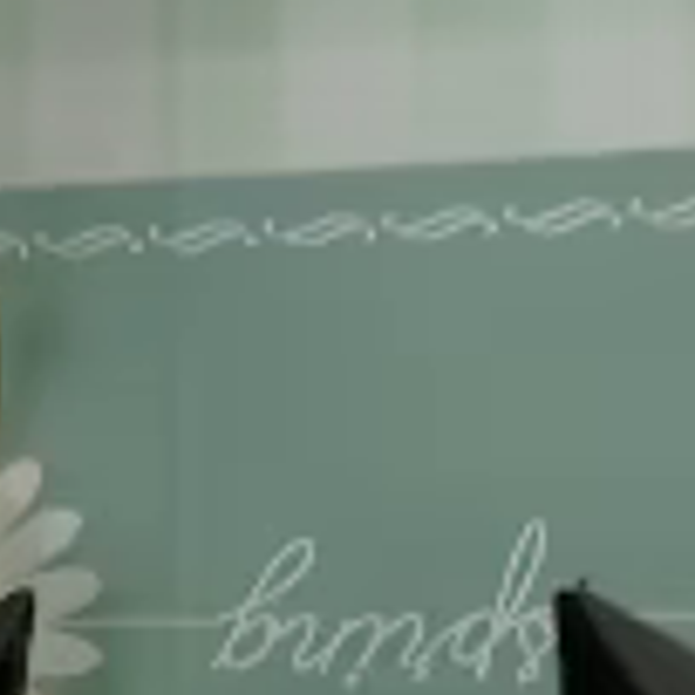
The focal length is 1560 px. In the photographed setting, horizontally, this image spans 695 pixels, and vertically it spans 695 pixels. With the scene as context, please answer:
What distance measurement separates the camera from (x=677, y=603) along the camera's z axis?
426mm

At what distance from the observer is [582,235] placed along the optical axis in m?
0.45

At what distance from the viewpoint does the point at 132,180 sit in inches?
18.42

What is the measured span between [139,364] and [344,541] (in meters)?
0.08

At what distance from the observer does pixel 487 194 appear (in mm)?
452

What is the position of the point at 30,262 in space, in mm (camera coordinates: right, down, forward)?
(-96, -26, 468)

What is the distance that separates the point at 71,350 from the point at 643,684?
1.048 ft

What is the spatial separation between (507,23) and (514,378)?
10.6 cm

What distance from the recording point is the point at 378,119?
461 mm

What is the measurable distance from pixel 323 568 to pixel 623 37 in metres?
0.18

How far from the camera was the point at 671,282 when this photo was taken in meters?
0.44

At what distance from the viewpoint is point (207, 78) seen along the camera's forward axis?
47.0cm

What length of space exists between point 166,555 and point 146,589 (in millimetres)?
11

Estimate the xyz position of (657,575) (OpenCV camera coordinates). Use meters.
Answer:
(0.084, 0.062, 0.428)

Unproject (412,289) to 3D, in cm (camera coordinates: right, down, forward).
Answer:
(1.9, -1.7, 45.0)

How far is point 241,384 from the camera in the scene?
0.45 metres

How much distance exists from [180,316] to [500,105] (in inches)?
4.42

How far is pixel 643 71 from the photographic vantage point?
45.3 cm
